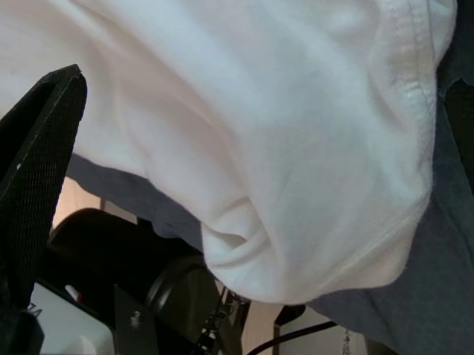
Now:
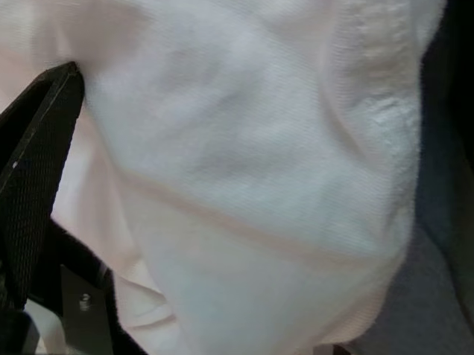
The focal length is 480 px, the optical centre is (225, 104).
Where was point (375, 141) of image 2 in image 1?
[405, 110]
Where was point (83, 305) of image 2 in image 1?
[134, 321]
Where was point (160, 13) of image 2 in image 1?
[266, 22]
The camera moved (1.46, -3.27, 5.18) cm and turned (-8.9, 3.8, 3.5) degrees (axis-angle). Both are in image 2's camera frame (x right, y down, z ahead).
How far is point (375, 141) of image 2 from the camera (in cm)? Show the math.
Match in image 1: (405, 110)
Lens distortion: small
With the camera's turn undone = (405, 110) rotated by (8.9, -3.8, -3.5) degrees = (369, 26)
Parallax in y = 26 - 141 = -115 px
Pixels from centre = 26 - 104 = -78 px
Depth = (focal length × move down - pixels from centre × move ahead) / parallax = (480 × (-3.27) - (-78) × 5.18) / (-115) = (-1569.6 - (-404.04)) / (-115) = -1165.56 / (-115) = 10.1 cm
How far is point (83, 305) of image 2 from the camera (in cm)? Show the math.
Match in image 1: (134, 321)
Lens distortion: small
With the camera's turn undone = (134, 321) rotated by (8.9, -3.8, -3.5) degrees = (117, 244)
Parallax in y = 244 - 305 = -61 px
Pixels from centre = 244 - 104 = 140 px
Depth = (focal length × move down - pixels from centre × move ahead) / parallax = (480 × (-3.27) - 140 × 5.18) / (-61) = (-1569.6 - 725.2) / (-61) = -2294.8 / (-61) = 37.6 cm
